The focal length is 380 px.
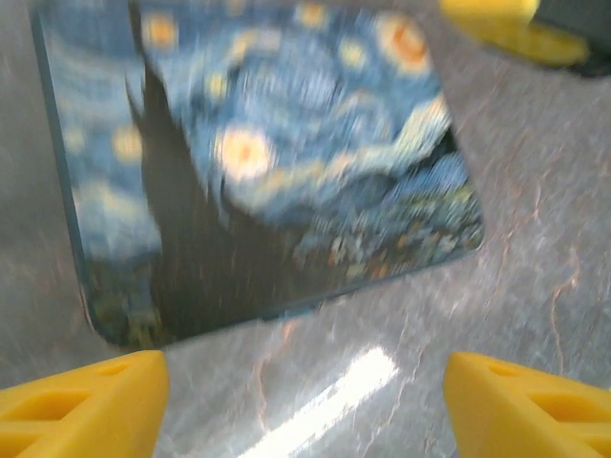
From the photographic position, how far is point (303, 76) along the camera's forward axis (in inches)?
6.26

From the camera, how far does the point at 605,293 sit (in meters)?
0.327

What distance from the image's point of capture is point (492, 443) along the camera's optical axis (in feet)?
0.237

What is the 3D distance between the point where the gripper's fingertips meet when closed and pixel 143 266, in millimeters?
61

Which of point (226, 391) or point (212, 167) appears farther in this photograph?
point (226, 391)

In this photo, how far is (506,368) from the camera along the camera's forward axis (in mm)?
80

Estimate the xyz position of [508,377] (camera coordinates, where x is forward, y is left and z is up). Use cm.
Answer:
(7.5, -4.2, -3.0)

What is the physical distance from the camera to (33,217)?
17.4cm

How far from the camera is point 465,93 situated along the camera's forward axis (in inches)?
12.34

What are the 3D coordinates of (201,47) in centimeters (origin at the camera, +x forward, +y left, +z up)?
(14.3, 3.8, 7.0)

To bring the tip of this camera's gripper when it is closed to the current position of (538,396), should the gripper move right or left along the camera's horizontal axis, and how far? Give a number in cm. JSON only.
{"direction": "right", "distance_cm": 4.4}

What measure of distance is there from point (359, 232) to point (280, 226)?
34mm

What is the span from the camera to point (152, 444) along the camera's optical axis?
87 millimetres

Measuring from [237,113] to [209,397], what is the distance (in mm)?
137

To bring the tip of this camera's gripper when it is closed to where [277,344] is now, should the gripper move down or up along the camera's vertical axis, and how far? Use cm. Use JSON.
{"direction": "down", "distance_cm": 2.8}

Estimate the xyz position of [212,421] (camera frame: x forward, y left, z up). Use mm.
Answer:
(185, 44, -95)

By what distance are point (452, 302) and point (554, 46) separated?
16.6cm

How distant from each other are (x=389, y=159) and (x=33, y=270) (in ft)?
0.554

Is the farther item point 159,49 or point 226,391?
point 226,391

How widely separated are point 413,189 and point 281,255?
71 millimetres

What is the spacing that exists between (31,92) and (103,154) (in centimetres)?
10.5

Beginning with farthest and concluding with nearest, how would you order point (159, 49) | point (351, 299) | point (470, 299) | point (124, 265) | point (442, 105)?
1. point (470, 299)
2. point (351, 299)
3. point (442, 105)
4. point (159, 49)
5. point (124, 265)

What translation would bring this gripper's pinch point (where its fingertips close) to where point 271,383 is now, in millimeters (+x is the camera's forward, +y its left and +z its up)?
(106, 17, -47)

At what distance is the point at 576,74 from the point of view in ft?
0.547

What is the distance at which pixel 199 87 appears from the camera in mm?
139

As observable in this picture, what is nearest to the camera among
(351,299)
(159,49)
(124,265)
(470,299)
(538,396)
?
(538,396)

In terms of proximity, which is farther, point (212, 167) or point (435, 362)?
point (435, 362)
